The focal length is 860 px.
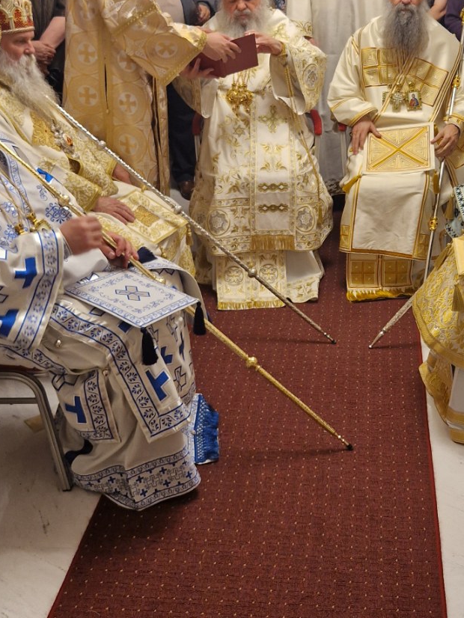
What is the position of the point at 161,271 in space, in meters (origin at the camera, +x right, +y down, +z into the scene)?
(-0.27, -0.15, 3.38)

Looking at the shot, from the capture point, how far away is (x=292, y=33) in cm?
474

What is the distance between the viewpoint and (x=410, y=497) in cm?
303

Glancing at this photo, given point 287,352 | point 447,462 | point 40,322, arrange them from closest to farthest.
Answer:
point 40,322 < point 447,462 < point 287,352

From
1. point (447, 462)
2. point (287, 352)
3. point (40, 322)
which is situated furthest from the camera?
point (287, 352)

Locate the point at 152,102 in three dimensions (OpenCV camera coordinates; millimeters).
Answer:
(-420, -1096, 4556)

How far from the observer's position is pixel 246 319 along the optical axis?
444cm

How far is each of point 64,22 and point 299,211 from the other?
1634mm

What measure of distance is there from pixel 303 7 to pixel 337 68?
790 millimetres

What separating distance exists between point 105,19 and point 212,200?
1.10 metres

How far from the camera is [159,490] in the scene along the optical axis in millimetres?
3032

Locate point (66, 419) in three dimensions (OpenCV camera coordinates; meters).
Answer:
(-0.56, 0.37, 3.07)

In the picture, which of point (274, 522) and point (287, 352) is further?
point (287, 352)

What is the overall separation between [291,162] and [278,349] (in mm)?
1136

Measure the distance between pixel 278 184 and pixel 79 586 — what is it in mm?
2497

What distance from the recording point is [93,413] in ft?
9.51

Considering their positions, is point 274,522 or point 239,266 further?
point 239,266

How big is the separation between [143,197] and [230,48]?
3.09 ft

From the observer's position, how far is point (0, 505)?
10.3 feet

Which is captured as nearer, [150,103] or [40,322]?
[40,322]

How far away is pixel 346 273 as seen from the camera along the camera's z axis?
470cm

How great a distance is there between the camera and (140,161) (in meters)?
4.59

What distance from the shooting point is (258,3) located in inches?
185
